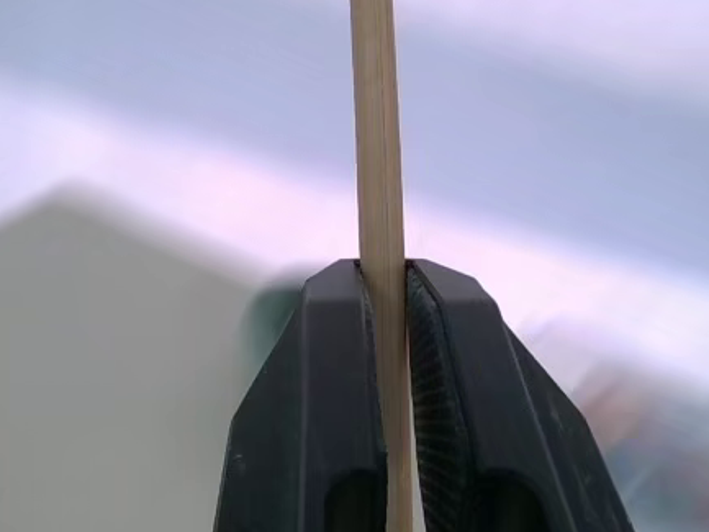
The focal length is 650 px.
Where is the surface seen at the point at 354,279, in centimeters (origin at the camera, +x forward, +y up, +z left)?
(8.7, -0.2, 0.0)

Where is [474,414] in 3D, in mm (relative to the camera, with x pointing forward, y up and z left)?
(65, -15, -12)

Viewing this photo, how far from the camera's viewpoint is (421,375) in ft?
0.265

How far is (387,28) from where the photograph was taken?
9.6cm

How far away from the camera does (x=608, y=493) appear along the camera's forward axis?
6.2 centimetres

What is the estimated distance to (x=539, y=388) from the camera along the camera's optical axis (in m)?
0.069

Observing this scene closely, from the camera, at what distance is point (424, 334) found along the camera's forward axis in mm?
80

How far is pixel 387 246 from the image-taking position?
96mm

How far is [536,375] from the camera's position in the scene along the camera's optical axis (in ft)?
0.233

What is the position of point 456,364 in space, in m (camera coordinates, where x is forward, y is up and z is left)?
(0.070, -0.010, -0.011)

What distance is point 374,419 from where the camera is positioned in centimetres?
6.3

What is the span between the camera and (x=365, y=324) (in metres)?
0.074
